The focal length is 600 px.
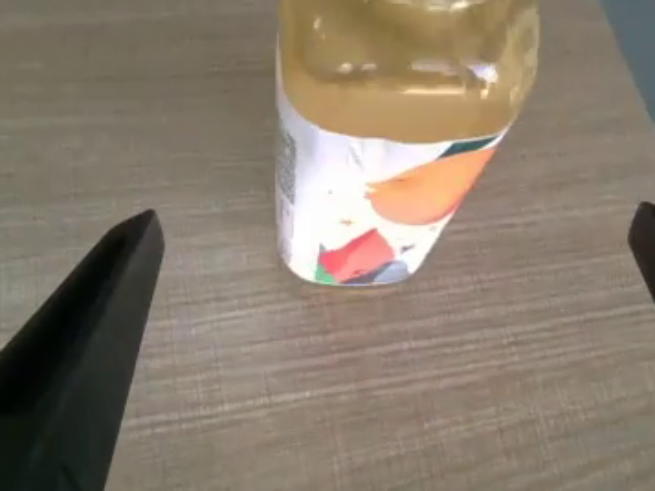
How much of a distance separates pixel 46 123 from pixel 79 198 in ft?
0.143

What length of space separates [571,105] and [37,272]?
0.275 metres

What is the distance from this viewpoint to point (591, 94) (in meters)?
0.323

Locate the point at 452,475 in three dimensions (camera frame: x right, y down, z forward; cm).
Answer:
(5.0, 9.3, 23.7)

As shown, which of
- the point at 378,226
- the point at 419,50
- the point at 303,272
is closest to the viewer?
the point at 419,50

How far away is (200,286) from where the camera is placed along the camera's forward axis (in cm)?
25.8

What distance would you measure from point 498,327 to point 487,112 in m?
0.147

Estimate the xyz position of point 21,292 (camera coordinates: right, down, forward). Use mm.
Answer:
(-126, 19, 249)

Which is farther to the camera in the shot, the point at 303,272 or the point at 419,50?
the point at 303,272

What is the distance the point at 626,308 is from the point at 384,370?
121mm

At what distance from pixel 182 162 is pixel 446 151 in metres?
0.163

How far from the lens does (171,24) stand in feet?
1.027

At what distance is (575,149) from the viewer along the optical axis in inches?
12.11

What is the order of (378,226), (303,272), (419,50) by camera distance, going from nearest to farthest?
(419,50) → (378,226) → (303,272)

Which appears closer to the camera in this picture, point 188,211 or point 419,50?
point 419,50

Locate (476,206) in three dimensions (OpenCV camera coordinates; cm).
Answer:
(7.2, -1.9, 28.8)

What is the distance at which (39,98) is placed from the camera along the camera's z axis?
287 millimetres

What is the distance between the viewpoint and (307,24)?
0.439ft

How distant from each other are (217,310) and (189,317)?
0.012 meters

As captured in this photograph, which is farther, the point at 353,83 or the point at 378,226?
the point at 378,226

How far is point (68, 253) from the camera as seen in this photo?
258 mm

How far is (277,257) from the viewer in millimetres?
267

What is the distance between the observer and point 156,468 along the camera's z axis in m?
0.227
